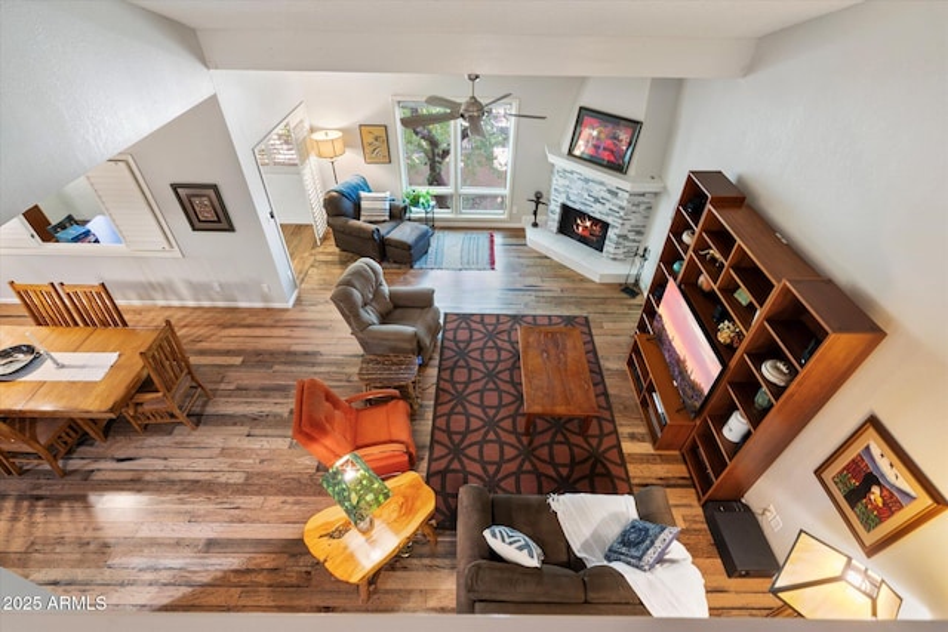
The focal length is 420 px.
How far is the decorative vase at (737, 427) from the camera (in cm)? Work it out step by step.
Endpoints: (742, 413), (724, 438)
True size ≈ 20.9 cm
Size in the image = sqrt((742 - 724)^2 + (438 - 413)^2) = 31 px
Depth = focal length * true size / size in the image = 420 * 20.9 / 31 = 283.2 cm
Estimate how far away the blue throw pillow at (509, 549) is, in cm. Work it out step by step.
Endpoints: (482, 531), (543, 561)
True size ≈ 38.1 cm
Size in the image = sqrt((543 - 482)^2 + (561 - 531)^2) = 68 px
Depth = focal length * true size / size in the image = 420 * 38.1 / 68 = 235.3 cm
